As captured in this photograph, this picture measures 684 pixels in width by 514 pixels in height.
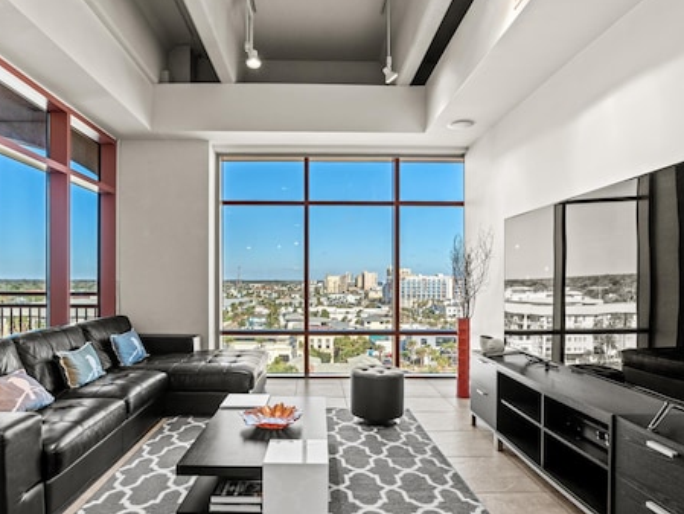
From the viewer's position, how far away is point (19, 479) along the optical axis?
202 centimetres

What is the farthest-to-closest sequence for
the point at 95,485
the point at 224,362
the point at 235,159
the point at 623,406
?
the point at 235,159
the point at 224,362
the point at 95,485
the point at 623,406

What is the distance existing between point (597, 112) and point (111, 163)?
4919mm

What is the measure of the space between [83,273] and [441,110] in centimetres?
419

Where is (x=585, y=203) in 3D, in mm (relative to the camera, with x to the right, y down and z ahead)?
(1405, -304, 2778)

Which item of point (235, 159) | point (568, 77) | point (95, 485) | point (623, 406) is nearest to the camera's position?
point (623, 406)

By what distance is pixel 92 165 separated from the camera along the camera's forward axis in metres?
5.12

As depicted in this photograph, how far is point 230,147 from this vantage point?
5.76 metres

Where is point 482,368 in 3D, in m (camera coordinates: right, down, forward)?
(1.15, 0.93, 3.86)

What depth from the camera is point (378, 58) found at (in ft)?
18.7

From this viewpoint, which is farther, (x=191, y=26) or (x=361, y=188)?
(x=361, y=188)

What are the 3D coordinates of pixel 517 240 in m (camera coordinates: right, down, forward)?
(1.39, -0.13, 3.79)

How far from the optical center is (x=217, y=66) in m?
4.71

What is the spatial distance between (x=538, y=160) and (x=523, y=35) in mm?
1150

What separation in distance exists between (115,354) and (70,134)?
2217 mm

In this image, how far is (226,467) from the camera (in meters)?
2.20

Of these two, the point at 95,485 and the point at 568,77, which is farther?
the point at 568,77

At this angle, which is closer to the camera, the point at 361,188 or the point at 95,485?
the point at 95,485

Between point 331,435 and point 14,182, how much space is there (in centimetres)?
337

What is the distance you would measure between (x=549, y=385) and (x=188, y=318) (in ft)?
13.2

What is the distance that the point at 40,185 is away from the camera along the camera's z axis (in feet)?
13.8

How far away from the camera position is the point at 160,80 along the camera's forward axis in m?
5.24

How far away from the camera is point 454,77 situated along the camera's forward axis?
4.23 m
